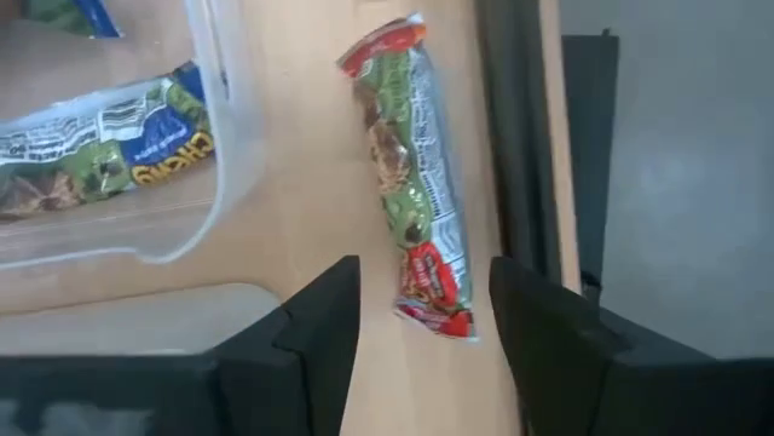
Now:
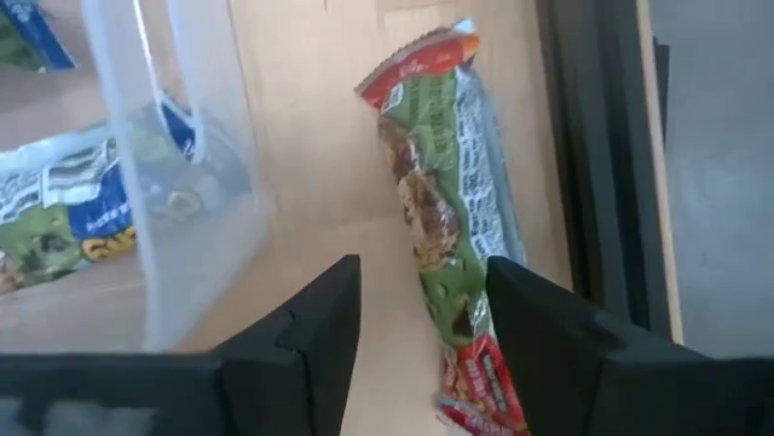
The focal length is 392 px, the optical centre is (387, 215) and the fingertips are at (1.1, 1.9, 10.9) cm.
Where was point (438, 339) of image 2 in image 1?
[394, 245]
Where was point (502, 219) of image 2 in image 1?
[445, 163]
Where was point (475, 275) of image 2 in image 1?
[423, 199]
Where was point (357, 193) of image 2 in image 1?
[336, 137]
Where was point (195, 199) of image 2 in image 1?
[214, 140]
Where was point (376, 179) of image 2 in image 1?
[351, 128]
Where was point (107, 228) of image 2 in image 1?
[150, 158]
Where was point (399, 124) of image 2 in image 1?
[369, 88]
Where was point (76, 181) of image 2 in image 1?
[124, 123]
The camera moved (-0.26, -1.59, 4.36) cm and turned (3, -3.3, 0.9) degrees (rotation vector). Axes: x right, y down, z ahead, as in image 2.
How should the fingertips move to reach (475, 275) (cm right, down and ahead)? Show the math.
Same point in image 1: (423, 199)
Lens distortion: small
Corrected for the turn = (423, 199) rotated by (-3, 3.3, -0.9) degrees = (446, 219)
Disparity in y = 219 - 275 = -56 px
Pixels from centre = 219 - 215 = 4 px
Depth = (focal length * move down - pixels from centre * move ahead) / disparity = (392 * (-1.59) - 4 * 4.36) / (-56) = (-623.28 - 17.44) / (-56) = -640.72 / (-56) = 11.4 cm
Right of the camera = (x - centre x) * depth / focal length = (475 - 387) * 11.4 / 392 = 2.6 cm
Down from the camera = (y - centre y) * depth / focal length = (275 - 215) * 11.4 / 392 = 1.7 cm
From the fingertips = (right, down, depth) - fingertips = (2.6, 1.7, 11.4) - (1.1, 1.9, 10.9) = (1.5, -0.2, 0.5) cm
Would the fingertips close on that exact spot? yes
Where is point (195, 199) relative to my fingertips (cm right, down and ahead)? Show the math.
Same point in image 1: (214, 140)
Lens distortion: small
Corrected for the turn = (214, 140) rotated by (-3, 3.3, -0.9) degrees = (241, 165)
Disparity in x = 241 - 195 = 46 px
Pixels from centre = 241 - 387 = -146 px
Depth = (focal length * move right - pixels from centre * move ahead) / disparity = (392 * (-0.26) - (-146) * 4.36) / 46 = (-101.92 - (-636.56)) / 46 = 534.64 / 46 = 11.6 cm
Right of the camera = (x - centre x) * depth / focal length = (195 - 387) * 11.6 / 392 = -5.7 cm
Down from the camera = (y - centre y) * depth / focal length = (199 - 215) * 11.6 / 392 = -0.5 cm
From the fingertips = (right, down, depth) - fingertips = (-5.7, -0.5, 11.6) - (1.1, 1.9, 10.9) = (-6.8, -2.4, 0.7) cm
Would the fingertips close on that exact spot? no
